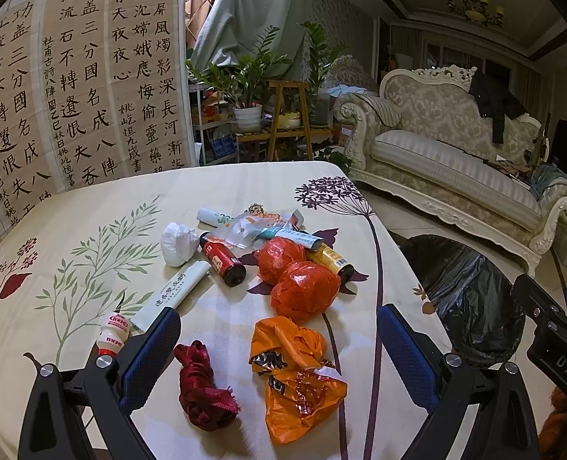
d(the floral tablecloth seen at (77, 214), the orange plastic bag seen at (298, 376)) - 45.9 cm
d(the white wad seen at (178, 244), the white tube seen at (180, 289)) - 4.6 cm
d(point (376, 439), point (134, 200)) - 45.1 cm
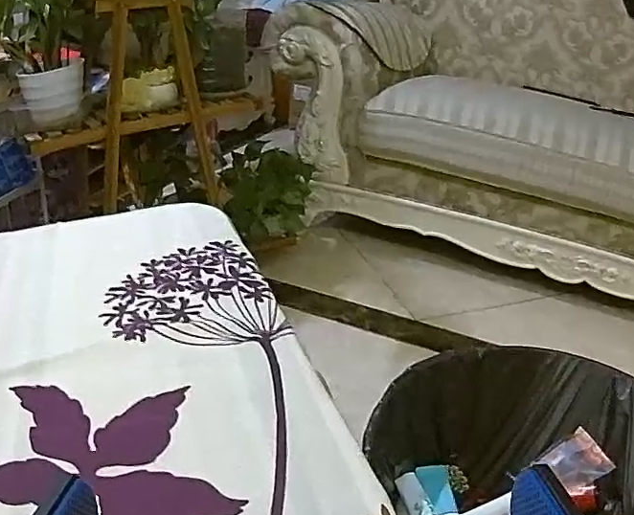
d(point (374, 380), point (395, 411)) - 87.9 cm
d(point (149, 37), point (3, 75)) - 41.3 cm
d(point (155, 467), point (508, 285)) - 150.7 cm
